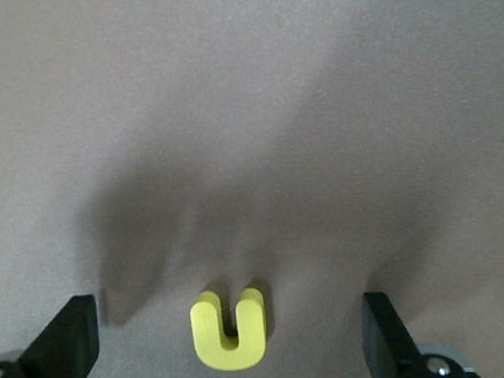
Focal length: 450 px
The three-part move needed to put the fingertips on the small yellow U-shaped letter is 0 cm to the left, 1 cm down and 2 cm back.
